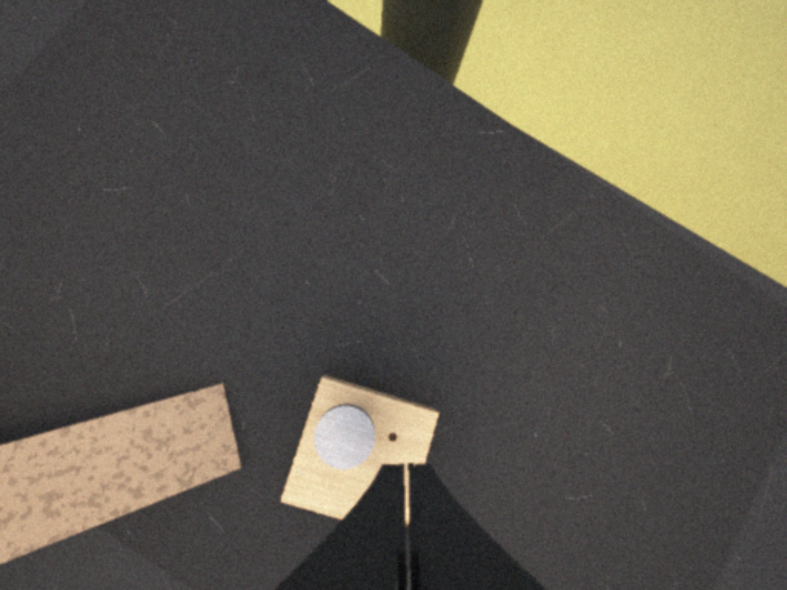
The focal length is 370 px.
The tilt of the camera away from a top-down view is 8°.
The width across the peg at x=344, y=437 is 3.4 cm.
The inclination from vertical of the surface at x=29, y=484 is 64°.
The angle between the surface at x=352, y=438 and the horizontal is 0°.
